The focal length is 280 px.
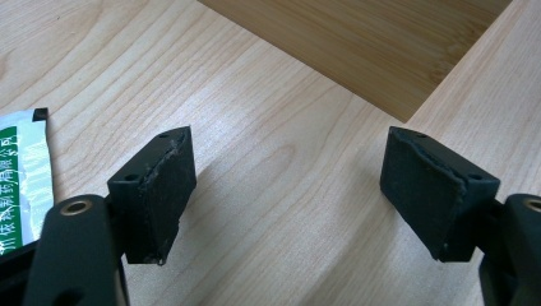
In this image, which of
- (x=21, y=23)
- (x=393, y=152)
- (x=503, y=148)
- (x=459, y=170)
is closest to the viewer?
(x=459, y=170)

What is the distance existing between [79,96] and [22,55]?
4.1cm

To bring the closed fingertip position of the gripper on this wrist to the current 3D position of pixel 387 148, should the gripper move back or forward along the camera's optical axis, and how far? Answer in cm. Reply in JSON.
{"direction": "back", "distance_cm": 2.1}

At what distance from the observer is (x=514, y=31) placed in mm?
139

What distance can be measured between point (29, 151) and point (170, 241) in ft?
0.245

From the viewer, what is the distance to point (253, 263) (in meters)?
0.091

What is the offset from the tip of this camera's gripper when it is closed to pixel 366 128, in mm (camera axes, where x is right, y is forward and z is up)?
(29, 1, 12)

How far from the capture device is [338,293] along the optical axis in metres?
0.087

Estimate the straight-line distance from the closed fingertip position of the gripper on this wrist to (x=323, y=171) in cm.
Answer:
1.3

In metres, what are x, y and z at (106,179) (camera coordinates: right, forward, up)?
(-0.061, 0.103, -0.010)

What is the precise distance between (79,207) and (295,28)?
9.9 centimetres

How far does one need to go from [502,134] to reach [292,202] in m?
0.092

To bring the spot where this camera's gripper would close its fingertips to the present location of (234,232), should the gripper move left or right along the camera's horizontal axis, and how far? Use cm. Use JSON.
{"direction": "left", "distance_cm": 2.2}

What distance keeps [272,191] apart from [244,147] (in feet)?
0.069

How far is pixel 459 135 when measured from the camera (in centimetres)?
11.3

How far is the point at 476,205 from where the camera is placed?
0.208 feet

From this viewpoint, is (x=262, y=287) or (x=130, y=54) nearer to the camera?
(x=262, y=287)

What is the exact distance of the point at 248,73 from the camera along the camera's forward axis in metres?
0.124

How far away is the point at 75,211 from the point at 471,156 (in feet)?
0.434

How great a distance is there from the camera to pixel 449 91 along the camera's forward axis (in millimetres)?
122

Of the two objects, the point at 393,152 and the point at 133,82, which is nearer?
the point at 393,152

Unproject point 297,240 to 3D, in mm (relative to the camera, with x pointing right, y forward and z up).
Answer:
(9, 94, -30)

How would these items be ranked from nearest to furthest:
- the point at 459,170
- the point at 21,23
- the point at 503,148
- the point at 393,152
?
the point at 459,170 → the point at 393,152 → the point at 503,148 → the point at 21,23

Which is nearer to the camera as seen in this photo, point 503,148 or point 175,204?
point 175,204

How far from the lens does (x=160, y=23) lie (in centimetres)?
13.8

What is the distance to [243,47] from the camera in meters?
0.131

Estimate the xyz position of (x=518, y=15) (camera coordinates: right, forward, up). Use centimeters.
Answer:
(12.9, 14.4, 7.2)
